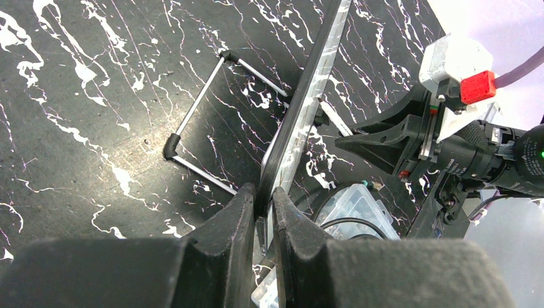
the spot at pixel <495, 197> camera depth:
57.0 centimeters
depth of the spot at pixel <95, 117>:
26.5 centimeters
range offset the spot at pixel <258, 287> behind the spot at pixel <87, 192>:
6.2 centimeters
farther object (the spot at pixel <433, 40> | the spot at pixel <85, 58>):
the spot at pixel <433, 40>
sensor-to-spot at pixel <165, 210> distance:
28.4 centimeters
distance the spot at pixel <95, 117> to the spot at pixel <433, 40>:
67.1 centimeters
